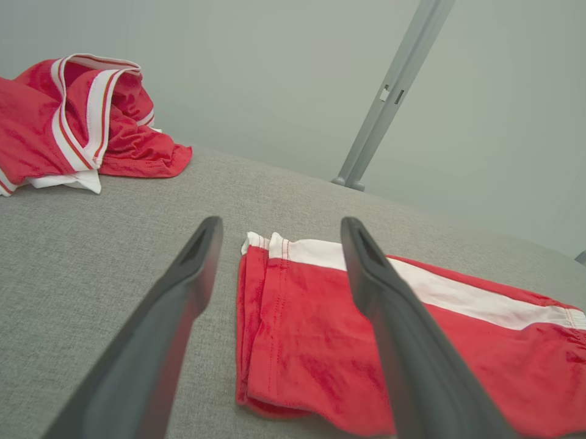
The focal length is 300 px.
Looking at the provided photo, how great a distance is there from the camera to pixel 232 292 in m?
0.23

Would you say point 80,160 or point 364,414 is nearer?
point 364,414

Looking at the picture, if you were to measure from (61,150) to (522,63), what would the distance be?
90.0 cm

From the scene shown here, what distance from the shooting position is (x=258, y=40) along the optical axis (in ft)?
1.95

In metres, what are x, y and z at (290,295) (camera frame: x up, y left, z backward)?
(-0.058, 0.001, -0.230)

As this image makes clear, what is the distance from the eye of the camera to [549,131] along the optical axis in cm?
78.0

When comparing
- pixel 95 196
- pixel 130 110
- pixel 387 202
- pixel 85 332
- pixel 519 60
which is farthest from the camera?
pixel 519 60

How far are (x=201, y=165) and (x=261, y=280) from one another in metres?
0.20

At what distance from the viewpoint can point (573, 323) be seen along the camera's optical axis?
274 mm

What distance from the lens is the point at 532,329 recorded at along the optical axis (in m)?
0.26

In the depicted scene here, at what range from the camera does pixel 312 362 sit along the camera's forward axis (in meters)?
0.19

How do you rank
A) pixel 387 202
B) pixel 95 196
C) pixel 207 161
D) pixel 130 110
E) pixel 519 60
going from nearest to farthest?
pixel 95 196
pixel 130 110
pixel 207 161
pixel 387 202
pixel 519 60

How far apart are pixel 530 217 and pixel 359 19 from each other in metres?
0.80

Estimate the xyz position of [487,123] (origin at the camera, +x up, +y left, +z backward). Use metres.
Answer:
(0.241, -0.486, -0.754)

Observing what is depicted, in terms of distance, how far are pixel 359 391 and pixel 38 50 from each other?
2.674 ft

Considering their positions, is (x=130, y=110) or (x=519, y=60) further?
(x=519, y=60)

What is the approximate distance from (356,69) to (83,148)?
1.878ft

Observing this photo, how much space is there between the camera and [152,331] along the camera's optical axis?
6.5cm

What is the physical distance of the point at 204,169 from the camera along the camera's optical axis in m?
0.36

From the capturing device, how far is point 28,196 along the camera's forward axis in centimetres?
23.2

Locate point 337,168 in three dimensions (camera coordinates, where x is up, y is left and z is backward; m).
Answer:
(0.135, -0.118, -0.785)

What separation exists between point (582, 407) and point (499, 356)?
0.201ft

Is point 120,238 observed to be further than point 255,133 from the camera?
No
